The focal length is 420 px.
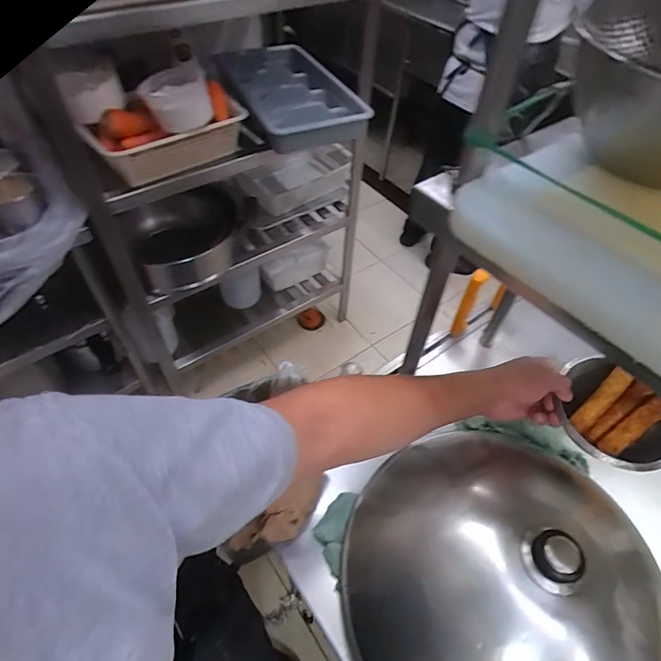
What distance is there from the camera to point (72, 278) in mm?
1145

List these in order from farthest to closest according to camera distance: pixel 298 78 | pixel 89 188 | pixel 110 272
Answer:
pixel 298 78 → pixel 110 272 → pixel 89 188

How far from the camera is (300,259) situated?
1.760m

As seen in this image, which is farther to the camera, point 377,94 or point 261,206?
point 377,94

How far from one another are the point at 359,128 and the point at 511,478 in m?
1.008

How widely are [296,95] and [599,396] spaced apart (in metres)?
1.065

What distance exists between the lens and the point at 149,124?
0.931 meters

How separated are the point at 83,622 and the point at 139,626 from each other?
0.033 metres

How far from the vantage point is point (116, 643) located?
0.643 feet

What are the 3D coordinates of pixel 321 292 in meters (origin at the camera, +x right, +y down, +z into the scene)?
(-0.036, -0.164, 1.824)

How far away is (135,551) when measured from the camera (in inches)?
8.28

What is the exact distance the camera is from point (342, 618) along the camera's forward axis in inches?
21.06

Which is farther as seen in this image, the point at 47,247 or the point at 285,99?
the point at 285,99

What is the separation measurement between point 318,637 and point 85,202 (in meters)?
1.356

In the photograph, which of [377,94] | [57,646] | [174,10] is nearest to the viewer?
[57,646]

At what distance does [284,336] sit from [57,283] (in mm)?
1006

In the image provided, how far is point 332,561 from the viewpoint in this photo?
562 millimetres

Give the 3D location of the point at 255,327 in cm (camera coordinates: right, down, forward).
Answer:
(-30.0, -1.2, 170.1)

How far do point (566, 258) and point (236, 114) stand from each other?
902 mm

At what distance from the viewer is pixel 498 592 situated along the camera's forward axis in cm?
49.0

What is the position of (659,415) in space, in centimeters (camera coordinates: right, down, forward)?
(40.8, 10.6, 52.5)

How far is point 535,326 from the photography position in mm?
851

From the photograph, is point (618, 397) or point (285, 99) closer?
point (618, 397)
